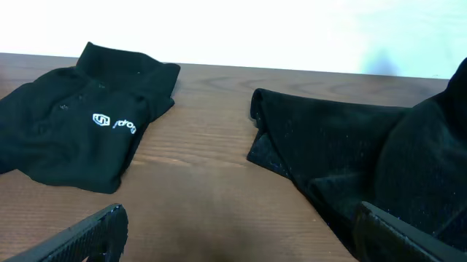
Ignoring sideways offset, the black fabric garment located at (76,116) is ahead of the fingertips along the gripper's axis by 0.227 m.
The off-center distance of the black fabric garment located at (76,116) from the gripper centerline is 0.218 m to the left.
